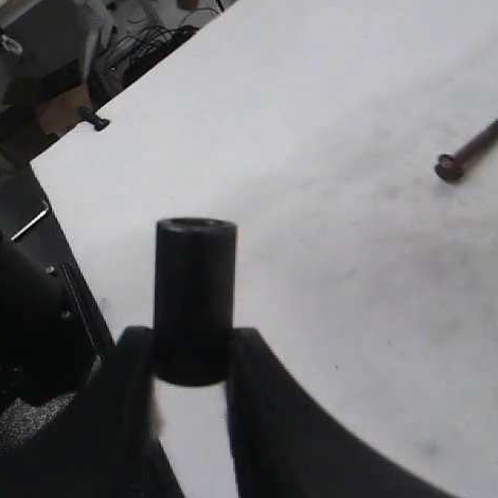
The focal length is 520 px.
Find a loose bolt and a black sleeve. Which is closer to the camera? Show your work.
Loose bolt: at (479, 143), depth ≈ 36.2 cm
Black sleeve: at (196, 291), depth ≈ 10.9 cm
Depths: 10.9 < 36.2
Closer: black sleeve
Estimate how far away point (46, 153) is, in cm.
73.2
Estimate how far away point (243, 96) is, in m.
0.574
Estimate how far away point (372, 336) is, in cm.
31.7
